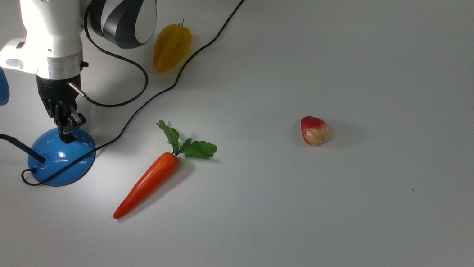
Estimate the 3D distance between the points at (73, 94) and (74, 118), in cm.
5.2
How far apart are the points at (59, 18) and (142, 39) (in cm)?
13.5
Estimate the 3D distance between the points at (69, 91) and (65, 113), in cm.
5.6
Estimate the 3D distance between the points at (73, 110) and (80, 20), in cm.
18.5
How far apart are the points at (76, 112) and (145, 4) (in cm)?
25.6
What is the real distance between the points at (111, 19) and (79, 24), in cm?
5.3
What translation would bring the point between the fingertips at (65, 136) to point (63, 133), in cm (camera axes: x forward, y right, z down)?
-2.0, 0.6, -0.7
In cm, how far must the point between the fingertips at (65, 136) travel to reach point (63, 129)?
3.3
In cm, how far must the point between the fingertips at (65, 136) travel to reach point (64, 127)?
5.8
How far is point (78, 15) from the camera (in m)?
0.663
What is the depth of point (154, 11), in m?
0.725
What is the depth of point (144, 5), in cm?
69.2
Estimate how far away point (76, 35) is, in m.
0.681
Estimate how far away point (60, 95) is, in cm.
73.8
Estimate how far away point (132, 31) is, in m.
0.693
